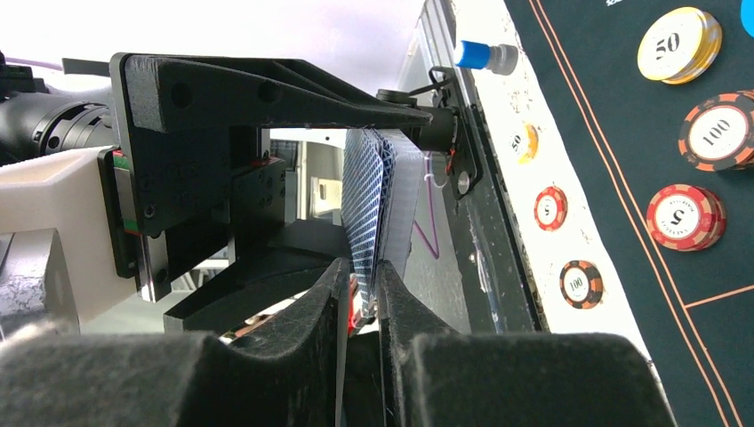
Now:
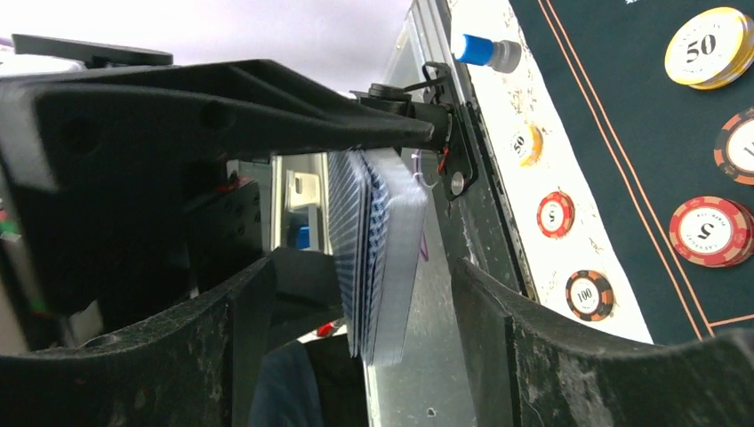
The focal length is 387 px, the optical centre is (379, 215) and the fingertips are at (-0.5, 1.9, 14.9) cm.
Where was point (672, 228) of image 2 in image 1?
[649, 215]
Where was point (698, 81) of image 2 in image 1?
[666, 76]
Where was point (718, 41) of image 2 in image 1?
[682, 38]
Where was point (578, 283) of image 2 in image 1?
[570, 272]
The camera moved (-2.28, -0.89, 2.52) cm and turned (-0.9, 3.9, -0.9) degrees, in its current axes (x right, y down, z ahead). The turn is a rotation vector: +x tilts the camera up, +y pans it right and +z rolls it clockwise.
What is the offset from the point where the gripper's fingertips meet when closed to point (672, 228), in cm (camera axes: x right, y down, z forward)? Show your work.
Match in image 1: (649, 215)
Lens distortion: small
With the camera's turn undone = (649, 215) rotated by (0.9, -3.9, 0.9) degrees = (612, 213)
Shift in x = 612 - 672 = -60 px
Pixels from centre = 612 - 379 = 233 px
Depth = (focal length · move right - pixels from centre · move ahead) / shift = (387 · (-2.28) - 233 · 2.52) / (-60) = (-882.36 - 587.16) / (-60) = -1469.52 / (-60) = 24.5 cm
Right of the camera ≈ 18.9 cm
Down from the camera ≈ 0.8 cm
Offset = (right, down, depth) - fingertips = (18.9, 0.8, 24.5) - (-0.5, 1.9, 14.9) = (19.4, -1.1, 9.6) cm
Between the fingers? no
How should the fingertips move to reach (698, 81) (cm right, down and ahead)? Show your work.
Match in image 1: (666, 76)
Lens distortion: small
With the camera's turn undone = (666, 76) rotated by (0.9, -3.9, 0.9) degrees = (631, 80)
Shift in x = 631 - 698 = -67 px
Pixels from centre = 631 - 379 = 252 px
Depth = (focal length · move right - pixels from centre · move ahead) / shift = (387 · (-2.28) - 252 · 2.52) / (-67) = (-882.36 - 635.04) / (-67) = -1517.4 / (-67) = 22.6 cm
Right of the camera ≈ 18.9 cm
Down from the camera ≈ -8.0 cm
Offset = (right, down, depth) - fingertips = (18.9, -8.0, 22.6) - (-0.5, 1.9, 14.9) = (19.4, -9.9, 7.7) cm
Between the fingers? no
